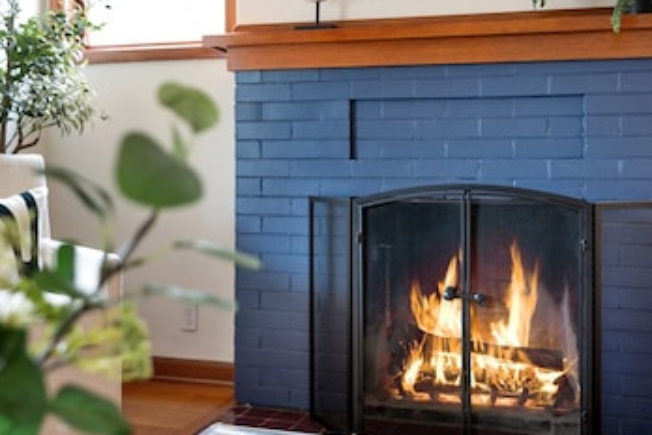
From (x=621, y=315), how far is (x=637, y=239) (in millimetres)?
255

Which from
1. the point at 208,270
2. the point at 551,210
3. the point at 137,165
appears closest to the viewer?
the point at 137,165

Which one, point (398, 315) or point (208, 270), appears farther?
point (208, 270)

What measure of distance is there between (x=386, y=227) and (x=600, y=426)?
889 millimetres

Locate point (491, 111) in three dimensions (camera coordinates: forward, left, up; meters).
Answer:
(2.44, -0.56, 0.36)

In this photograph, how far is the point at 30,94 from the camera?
9.08ft

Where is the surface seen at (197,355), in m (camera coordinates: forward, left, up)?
(3.19, 0.52, -0.57)

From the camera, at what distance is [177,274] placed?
3165 millimetres

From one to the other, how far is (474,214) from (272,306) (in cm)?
86

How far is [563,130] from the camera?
2.38 m

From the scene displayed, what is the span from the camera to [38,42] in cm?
271

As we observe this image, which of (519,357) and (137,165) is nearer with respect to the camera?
(137,165)

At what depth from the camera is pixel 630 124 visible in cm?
229

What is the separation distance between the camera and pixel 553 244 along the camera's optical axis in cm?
226

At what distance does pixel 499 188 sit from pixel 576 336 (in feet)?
1.66

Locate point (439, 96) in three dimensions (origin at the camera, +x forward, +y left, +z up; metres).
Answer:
(2.49, -0.39, 0.41)

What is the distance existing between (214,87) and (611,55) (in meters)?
1.58

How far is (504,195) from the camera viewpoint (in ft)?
7.50

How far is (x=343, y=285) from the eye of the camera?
2625 millimetres

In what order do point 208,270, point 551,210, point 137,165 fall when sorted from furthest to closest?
point 208,270 → point 551,210 → point 137,165

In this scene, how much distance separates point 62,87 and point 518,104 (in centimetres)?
166

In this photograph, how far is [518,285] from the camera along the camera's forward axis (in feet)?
7.57

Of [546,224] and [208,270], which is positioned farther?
[208,270]
